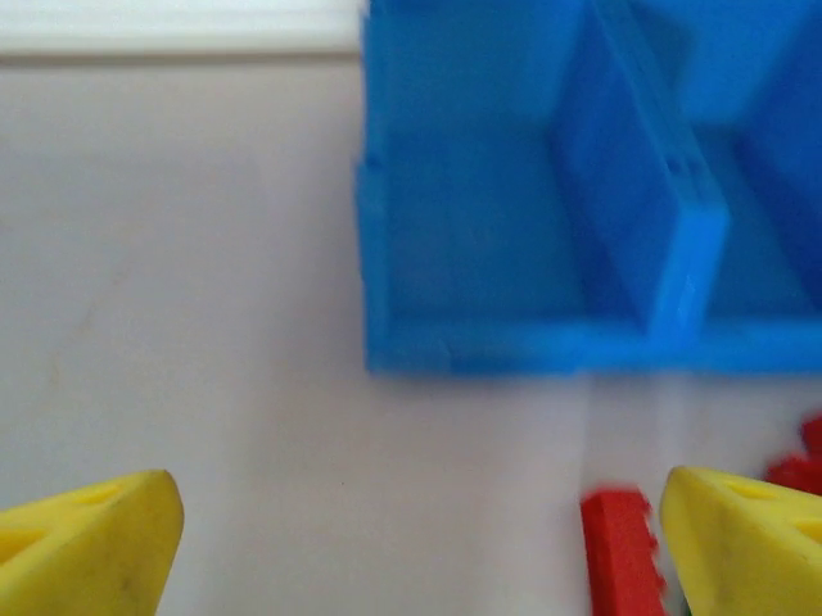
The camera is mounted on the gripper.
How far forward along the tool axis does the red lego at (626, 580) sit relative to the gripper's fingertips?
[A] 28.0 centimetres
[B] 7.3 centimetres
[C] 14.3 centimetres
B
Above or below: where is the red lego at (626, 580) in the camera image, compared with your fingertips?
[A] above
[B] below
B
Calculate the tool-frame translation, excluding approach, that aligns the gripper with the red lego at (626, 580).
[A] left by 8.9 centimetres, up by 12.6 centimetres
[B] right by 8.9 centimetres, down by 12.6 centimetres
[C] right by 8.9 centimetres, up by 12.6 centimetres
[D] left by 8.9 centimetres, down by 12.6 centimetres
B
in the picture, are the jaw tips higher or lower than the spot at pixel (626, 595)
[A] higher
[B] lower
A
